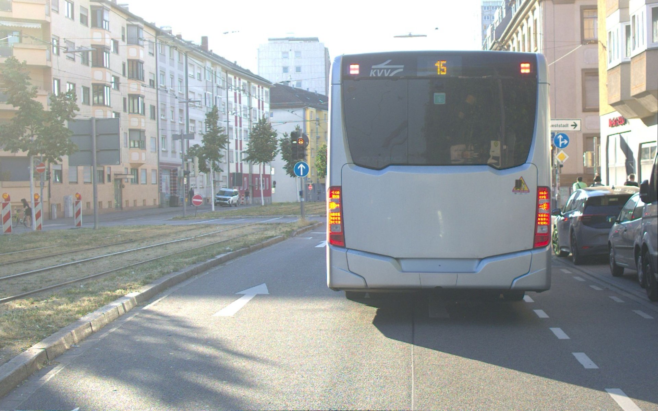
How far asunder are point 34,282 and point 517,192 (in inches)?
391

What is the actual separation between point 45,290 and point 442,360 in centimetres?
900

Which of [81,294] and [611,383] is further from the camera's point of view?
[81,294]

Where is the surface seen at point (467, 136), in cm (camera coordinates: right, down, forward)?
(154, -71, 1284)

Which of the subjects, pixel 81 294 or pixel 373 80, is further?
pixel 81 294

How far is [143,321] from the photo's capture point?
548 inches

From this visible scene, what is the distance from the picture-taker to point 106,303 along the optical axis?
14.7 metres

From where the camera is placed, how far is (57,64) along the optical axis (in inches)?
2840

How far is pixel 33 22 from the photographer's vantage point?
71474mm

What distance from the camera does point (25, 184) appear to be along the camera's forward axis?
70.5 meters

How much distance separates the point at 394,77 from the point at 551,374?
4237mm

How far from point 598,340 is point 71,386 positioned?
561 cm

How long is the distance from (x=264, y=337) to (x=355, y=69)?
10.1 feet

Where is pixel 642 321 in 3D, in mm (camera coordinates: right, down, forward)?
(3731, 1414, 13886)

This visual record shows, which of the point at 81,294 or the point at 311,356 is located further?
the point at 81,294

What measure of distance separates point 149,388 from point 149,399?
0.55 meters

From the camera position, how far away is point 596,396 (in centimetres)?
888

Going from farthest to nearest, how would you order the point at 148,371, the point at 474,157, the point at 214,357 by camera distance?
the point at 474,157, the point at 214,357, the point at 148,371

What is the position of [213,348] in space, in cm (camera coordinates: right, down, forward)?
(-110, 142, 1138)

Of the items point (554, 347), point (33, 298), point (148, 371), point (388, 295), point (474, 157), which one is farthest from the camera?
point (33, 298)

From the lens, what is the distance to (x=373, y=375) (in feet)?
32.4

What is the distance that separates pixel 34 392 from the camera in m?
8.94

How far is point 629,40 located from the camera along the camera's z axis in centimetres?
3662
